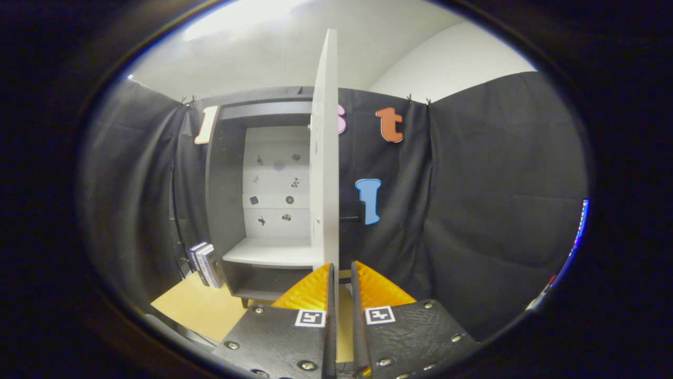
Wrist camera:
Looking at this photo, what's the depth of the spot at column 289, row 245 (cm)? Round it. 26 centimeters
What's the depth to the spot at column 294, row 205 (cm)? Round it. 30 centimeters
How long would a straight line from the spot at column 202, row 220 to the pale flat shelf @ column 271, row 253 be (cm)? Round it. 26 centimeters
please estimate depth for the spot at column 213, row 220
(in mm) 175 millimeters
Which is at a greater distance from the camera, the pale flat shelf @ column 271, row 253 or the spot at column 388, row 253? the spot at column 388, row 253
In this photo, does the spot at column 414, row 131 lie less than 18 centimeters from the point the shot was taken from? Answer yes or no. no
